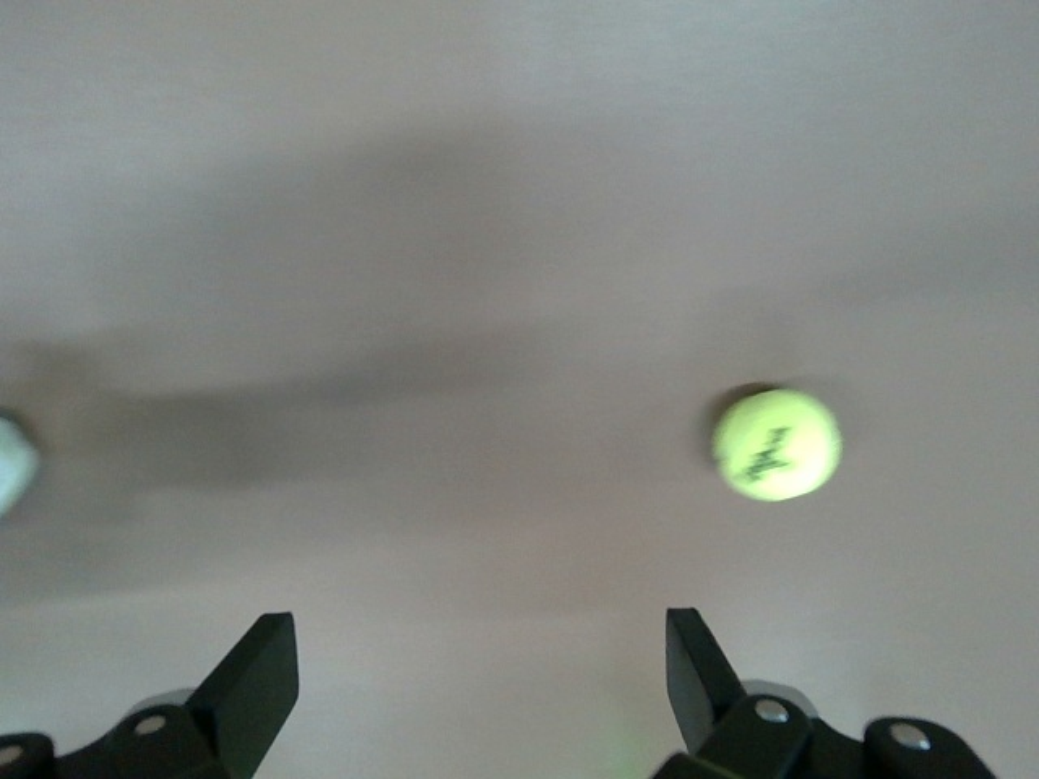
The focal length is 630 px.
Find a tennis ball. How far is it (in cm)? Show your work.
Location: (776, 445)
Opposite edges: (760, 393), (794, 496)
Size in the image = √((794 - 760)² + (496 - 393)²) = 108 px
True size ≈ 6.4 cm
Depth = focal length · true size / size in the image = 630 · 6.4 / 108 = 37.3 cm
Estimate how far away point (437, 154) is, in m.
0.355
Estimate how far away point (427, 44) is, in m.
0.332
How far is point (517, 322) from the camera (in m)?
0.396
